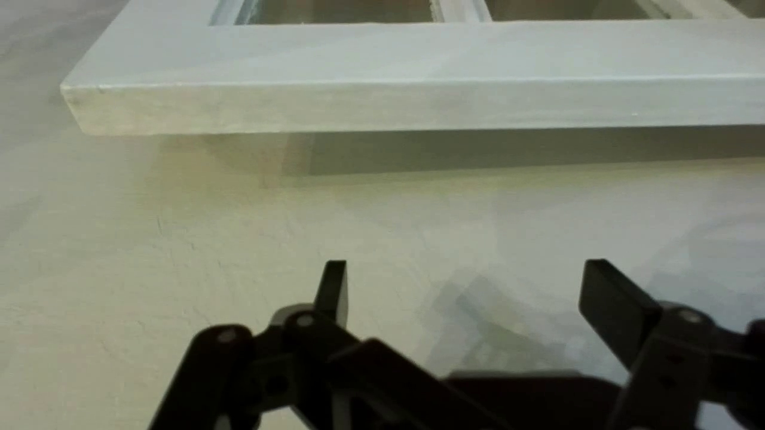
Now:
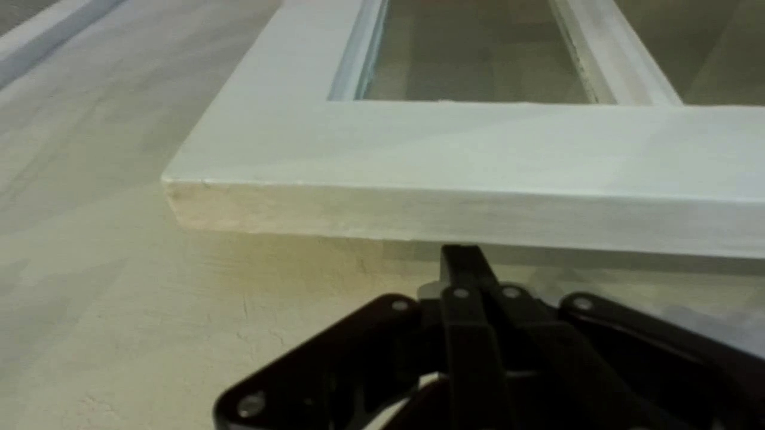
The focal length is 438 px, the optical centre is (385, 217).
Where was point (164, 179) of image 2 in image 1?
[62, 87]
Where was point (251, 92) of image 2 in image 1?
[141, 21]
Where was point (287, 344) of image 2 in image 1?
[198, 248]
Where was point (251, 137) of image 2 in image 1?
[140, 54]
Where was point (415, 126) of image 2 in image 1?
[280, 42]
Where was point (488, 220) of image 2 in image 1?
[335, 109]
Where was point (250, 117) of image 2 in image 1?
[139, 40]
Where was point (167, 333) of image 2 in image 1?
[87, 251]
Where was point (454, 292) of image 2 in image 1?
on the gripper
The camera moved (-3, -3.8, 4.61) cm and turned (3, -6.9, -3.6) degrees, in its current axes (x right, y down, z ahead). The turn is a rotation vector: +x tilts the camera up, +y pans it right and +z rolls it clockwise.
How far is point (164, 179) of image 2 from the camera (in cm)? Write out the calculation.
Same point in image 1: (62, 87)
Lens distortion: small
With the camera's turn undone = (62, 87) rotated by (-3, 6.9, 3.6) degrees = (148, 104)
Parallax in y = 104 - 179 = -75 px
Pixels from centre = 104 - 217 = -113 px
Depth = (focal length · move down - pixels from centre · move ahead) / parallax = (438 · (-3.8) - (-113) · 4.61) / (-75) = (-1664.4 - (-520.93)) / (-75) = -1143.47 / (-75) = 15.2 cm
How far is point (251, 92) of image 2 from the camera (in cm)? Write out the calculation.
Same point in image 1: (141, 21)
Lens distortion: small
With the camera's turn undone = (141, 21) rotated by (-3, 6.9, 3.6) degrees = (221, 46)
Parallax in y = 46 - 92 = -46 px
Pixels from centre = 46 - 217 = -171 px
Depth = (focal length · move down - pixels from centre · move ahead) / parallax = (438 · (-3.8) - (-171) · 4.61) / (-46) = (-1664.4 - (-788.31)) / (-46) = -876.09 / (-46) = 19.0 cm
